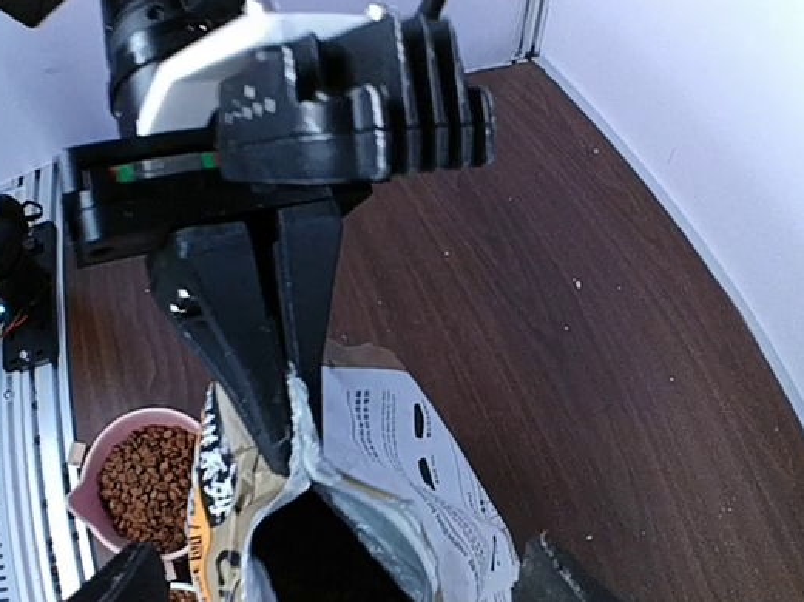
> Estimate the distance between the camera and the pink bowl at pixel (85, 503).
366 mm
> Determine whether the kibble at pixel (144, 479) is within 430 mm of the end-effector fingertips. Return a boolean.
true
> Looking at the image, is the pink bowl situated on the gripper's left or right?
left
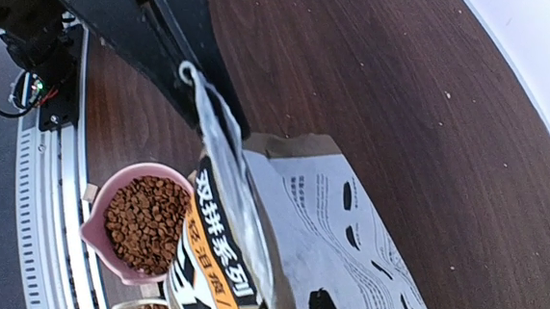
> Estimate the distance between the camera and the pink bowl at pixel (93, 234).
286 mm
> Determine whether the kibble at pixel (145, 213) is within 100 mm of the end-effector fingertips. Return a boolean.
false
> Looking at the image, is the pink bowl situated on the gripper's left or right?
left
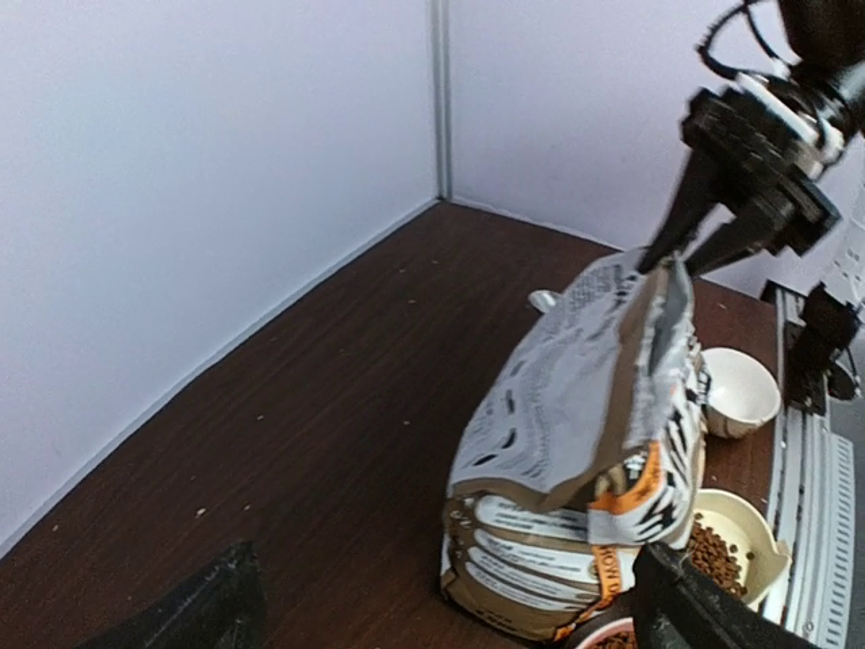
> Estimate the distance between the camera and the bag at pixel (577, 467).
175 mm
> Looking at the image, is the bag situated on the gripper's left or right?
right
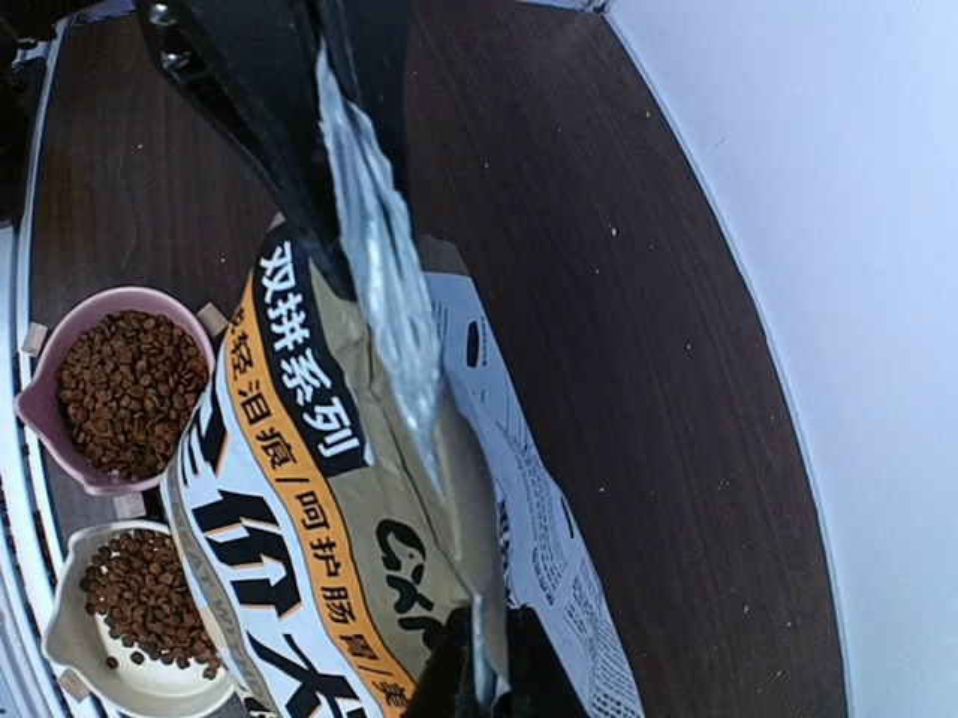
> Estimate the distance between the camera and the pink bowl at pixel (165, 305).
276 mm
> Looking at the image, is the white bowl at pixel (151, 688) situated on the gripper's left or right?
left
